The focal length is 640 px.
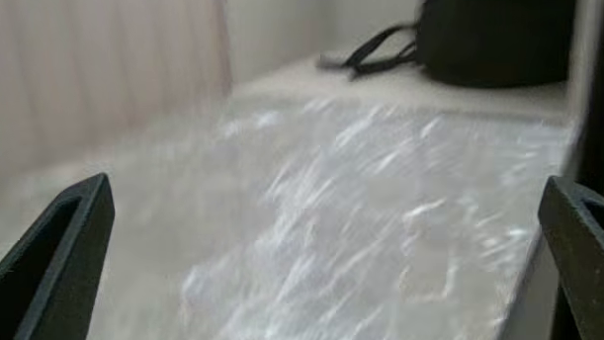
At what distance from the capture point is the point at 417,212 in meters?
0.529

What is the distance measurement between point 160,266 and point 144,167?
23.8cm

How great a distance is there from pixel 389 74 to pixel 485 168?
1.417 ft

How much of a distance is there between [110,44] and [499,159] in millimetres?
484

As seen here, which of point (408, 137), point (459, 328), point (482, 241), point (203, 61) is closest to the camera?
point (459, 328)

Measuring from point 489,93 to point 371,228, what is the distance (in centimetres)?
41.9

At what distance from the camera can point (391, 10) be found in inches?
49.07

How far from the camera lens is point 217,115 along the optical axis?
2.862 ft

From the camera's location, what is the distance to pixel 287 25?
1.197 metres

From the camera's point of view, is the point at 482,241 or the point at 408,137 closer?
the point at 482,241

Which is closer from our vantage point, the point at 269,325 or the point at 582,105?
the point at 269,325

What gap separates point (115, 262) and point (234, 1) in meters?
0.657

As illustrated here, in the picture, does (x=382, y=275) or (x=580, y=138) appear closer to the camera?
(x=382, y=275)

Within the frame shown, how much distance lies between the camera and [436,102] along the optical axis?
84.5cm

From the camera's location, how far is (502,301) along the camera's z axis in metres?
0.401

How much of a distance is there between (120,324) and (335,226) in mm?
190

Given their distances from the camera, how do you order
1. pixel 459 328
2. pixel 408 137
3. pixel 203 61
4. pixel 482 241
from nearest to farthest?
1. pixel 459 328
2. pixel 482 241
3. pixel 408 137
4. pixel 203 61

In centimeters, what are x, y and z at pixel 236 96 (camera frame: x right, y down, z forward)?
(-9.7, -10.6, 95.8)

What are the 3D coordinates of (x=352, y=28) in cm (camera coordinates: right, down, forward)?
(9.5, -27.3, 129.0)

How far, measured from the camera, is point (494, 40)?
88.8 cm

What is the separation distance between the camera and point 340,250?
0.477 meters

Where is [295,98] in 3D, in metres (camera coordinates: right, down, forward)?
(-0.012, -0.099, 0.919)

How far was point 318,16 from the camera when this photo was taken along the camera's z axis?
130.7 cm
